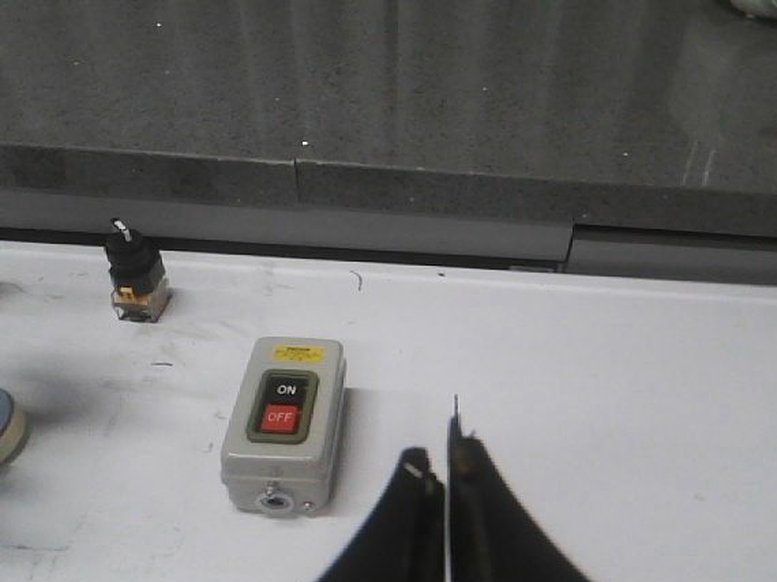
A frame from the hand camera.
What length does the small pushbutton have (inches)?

2.7 inches

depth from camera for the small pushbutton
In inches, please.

18.7 inches

